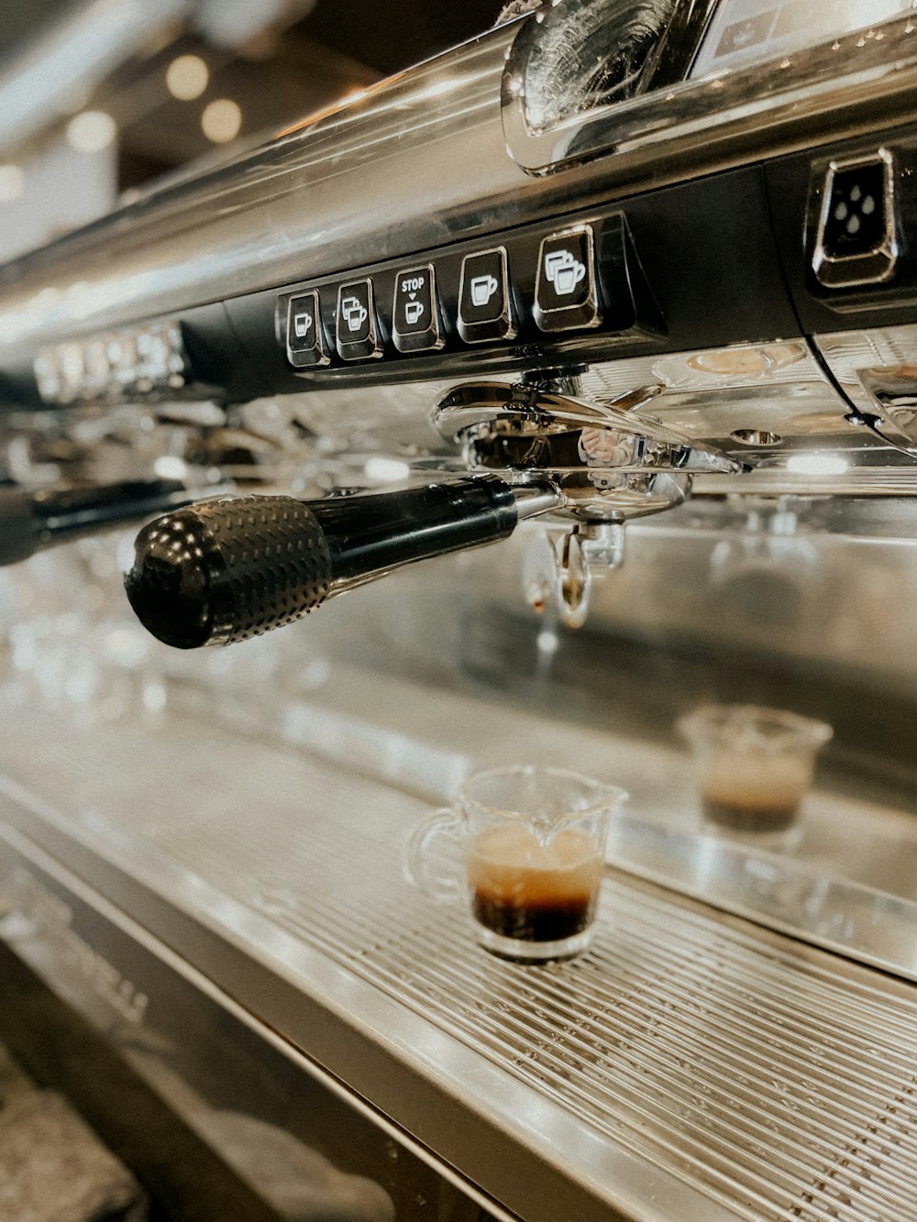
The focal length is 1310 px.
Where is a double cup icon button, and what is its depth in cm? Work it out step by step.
Pixel: (567, 281)
Edges: (563, 330), (571, 228)
Span in pixels = √((571 − 563)² + (330 − 228)²) = 102 px
True span ≈ 3.0 cm
Depth = focal length × true span / span in pixels = 1310 × 3.0 / 102 = 38.5 cm
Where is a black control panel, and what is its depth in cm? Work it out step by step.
Pixel: (473, 300)
Edges: (275, 329), (642, 274)
Span in pixels = √((642 − 275)² + (329 − 274)²) = 371 px
True span ≈ 11.5 cm
Depth = focal length × true span / span in pixels = 1310 × 11.5 / 371 = 40.6 cm
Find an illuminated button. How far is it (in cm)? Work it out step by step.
Pixel: (857, 223)
Edges: (846, 287), (867, 157)
Span in pixels = √((867 − 846)² + (287 − 157)²) = 132 px
True span ≈ 3.3 cm
Depth = focal length × true span / span in pixels = 1310 × 3.3 / 132 = 32.8 cm
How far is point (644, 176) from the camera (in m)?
0.363
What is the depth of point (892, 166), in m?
0.317
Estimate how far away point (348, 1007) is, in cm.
48.8
